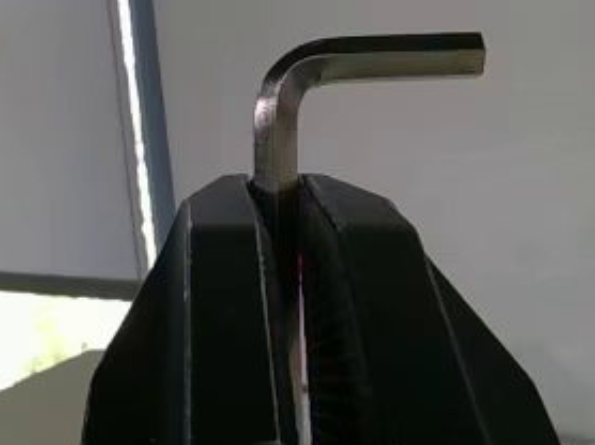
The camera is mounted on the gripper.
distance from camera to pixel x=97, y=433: 6.3 cm.
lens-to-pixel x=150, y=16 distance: 81.1 cm.
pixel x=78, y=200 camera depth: 90.4 cm.
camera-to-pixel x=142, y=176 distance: 87.2 cm.
